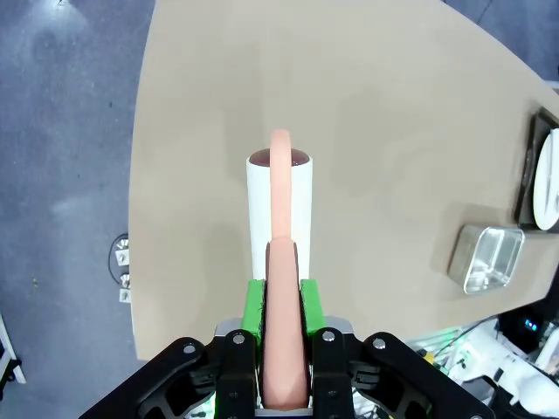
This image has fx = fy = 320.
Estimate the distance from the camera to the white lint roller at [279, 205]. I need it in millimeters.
167
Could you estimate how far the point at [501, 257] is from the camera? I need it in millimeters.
560
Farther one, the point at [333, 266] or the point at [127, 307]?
point at [127, 307]
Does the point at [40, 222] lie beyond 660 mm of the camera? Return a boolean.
True
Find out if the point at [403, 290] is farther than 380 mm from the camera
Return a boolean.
True
